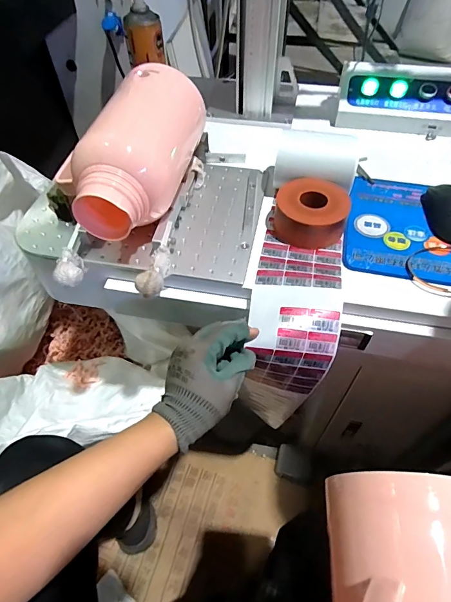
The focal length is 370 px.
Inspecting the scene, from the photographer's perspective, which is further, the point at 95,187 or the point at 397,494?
the point at 95,187

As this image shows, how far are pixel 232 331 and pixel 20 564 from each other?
10.71 inches

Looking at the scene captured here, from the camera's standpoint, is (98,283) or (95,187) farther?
(98,283)

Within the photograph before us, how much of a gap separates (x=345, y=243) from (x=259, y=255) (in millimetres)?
121

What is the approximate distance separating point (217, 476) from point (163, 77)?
78.7cm

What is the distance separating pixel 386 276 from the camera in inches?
18.91

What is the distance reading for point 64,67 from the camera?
4.026 ft

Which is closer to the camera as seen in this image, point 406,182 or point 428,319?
point 428,319

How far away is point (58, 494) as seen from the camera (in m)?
0.328

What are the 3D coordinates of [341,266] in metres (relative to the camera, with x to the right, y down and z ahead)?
(0.152, -0.045, 0.490)

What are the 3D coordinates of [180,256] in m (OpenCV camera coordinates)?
(-0.060, -0.060, 0.501)

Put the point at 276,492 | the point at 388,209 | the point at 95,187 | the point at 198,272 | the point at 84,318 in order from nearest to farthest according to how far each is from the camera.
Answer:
the point at 95,187 → the point at 198,272 → the point at 388,209 → the point at 276,492 → the point at 84,318

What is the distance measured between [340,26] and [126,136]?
210.3 cm

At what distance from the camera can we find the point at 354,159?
51.5cm

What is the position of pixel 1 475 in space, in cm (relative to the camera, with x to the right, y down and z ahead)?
(-25.5, 19.9, 42.8)

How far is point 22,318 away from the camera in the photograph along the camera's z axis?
83.6 cm

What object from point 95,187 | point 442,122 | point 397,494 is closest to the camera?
point 397,494

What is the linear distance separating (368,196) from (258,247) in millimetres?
206

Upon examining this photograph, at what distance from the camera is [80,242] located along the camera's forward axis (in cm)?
49.9

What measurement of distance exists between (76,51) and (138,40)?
729mm

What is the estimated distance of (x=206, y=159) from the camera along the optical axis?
0.628 metres

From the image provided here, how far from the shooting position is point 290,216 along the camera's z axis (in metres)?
0.494

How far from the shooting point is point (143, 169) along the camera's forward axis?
0.456 m
